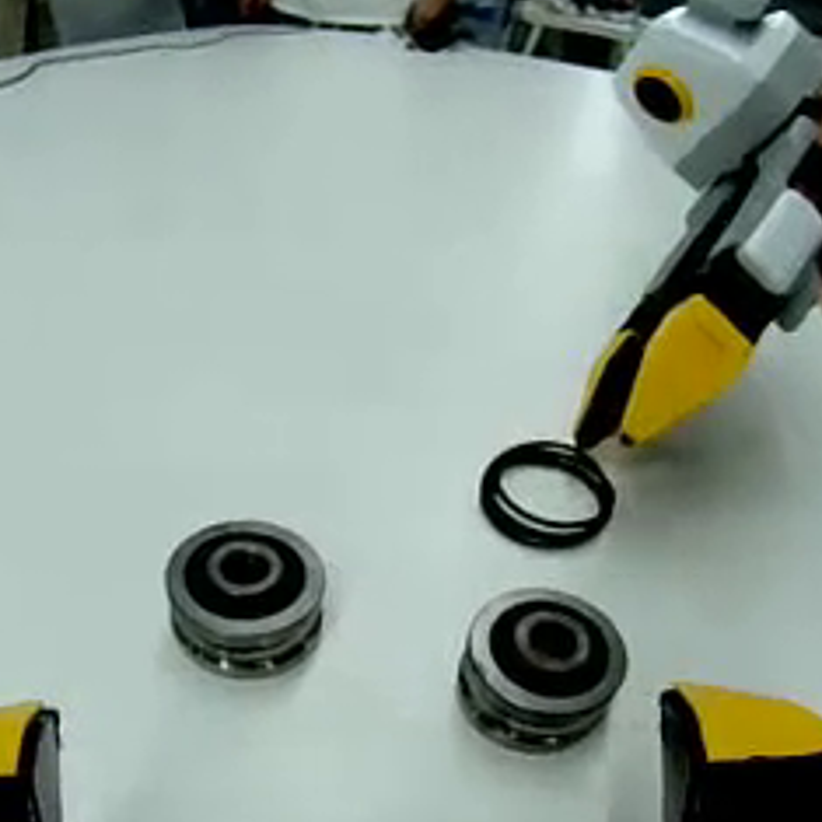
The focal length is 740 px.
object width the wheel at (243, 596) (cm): 3.9
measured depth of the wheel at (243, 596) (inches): 6.9
